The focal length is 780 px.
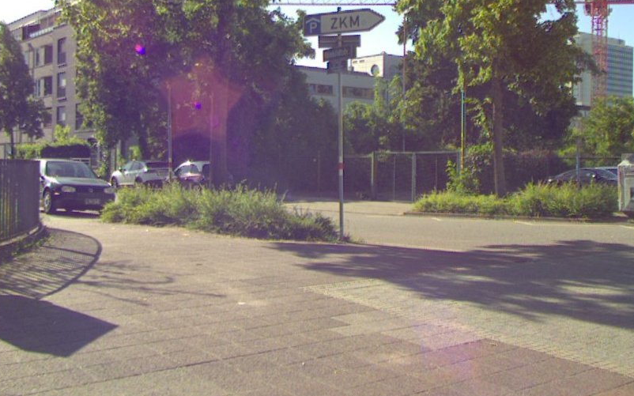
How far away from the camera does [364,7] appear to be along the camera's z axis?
12435mm

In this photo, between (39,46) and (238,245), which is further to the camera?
(39,46)

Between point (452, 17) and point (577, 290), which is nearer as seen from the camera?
point (577, 290)

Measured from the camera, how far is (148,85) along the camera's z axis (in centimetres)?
3796

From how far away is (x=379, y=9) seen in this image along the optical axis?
40.9ft

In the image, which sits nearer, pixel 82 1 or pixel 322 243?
pixel 322 243

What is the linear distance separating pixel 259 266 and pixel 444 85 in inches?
1728

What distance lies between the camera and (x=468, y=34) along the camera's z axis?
738 inches

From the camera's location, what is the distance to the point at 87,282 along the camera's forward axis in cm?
787

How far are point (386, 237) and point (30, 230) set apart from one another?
5.86 m

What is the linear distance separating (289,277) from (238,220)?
5033 mm

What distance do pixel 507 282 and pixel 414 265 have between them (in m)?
1.31

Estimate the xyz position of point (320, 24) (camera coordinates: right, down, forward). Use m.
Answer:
(0.05, -2.78, 12.95)

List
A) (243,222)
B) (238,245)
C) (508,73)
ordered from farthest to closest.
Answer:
(508,73)
(243,222)
(238,245)

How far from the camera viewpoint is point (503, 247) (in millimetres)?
11759

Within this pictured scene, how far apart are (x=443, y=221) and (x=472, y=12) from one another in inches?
228

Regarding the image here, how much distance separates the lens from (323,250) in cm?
1094

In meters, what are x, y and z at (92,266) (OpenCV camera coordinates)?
(-2.57, 0.75, 8.84)

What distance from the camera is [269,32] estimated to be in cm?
3831

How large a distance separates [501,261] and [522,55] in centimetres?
1085

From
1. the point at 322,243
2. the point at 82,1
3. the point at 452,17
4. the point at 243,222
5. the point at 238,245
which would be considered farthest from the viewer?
the point at 452,17

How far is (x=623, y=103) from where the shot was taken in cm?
7781

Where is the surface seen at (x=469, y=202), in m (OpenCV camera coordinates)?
(3.99, 0.10, 21.20)
